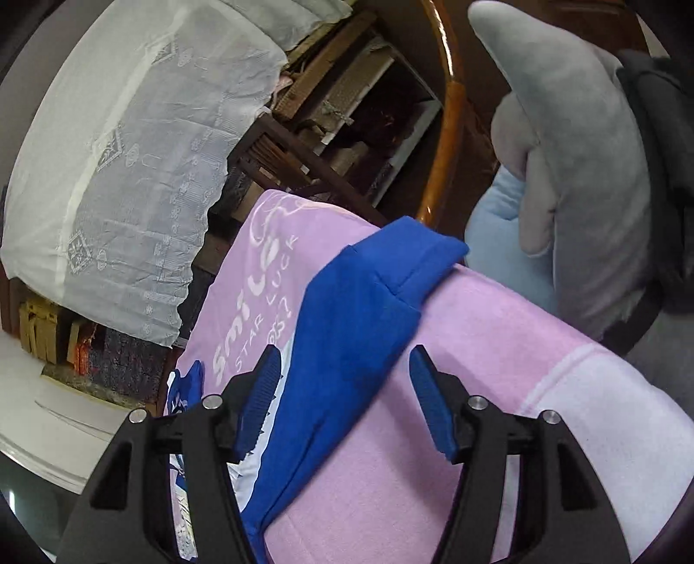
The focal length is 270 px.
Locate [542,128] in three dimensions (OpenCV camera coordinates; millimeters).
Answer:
(139, -109, 125)

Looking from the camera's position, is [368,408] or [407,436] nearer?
[407,436]

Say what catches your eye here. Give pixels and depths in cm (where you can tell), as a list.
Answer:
- plain blue sleeve (360,313): 15.8 cm
- white lace cover (130,152)
- grey plush toy (577,174)

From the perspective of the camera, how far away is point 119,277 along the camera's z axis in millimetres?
796

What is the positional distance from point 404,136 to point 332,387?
4.487ft

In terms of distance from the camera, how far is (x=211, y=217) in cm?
99.2

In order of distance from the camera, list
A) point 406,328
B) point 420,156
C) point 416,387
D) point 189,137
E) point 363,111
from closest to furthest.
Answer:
point 416,387
point 406,328
point 189,137
point 363,111
point 420,156

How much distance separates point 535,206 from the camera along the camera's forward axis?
16.3 cm

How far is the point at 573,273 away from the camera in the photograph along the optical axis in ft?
0.445

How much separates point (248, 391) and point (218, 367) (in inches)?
12.89

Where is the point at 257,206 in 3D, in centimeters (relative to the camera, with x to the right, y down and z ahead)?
(-16.8, -15.0, 48.5)

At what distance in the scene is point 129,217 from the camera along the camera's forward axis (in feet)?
2.466

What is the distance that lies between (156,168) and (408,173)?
1.138 metres

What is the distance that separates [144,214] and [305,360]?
0.994m

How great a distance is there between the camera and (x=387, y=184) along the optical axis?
1.233 m

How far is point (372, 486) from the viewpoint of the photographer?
4.55 inches

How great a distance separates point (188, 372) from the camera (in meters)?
0.445

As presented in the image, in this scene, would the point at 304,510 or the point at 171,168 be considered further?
the point at 171,168
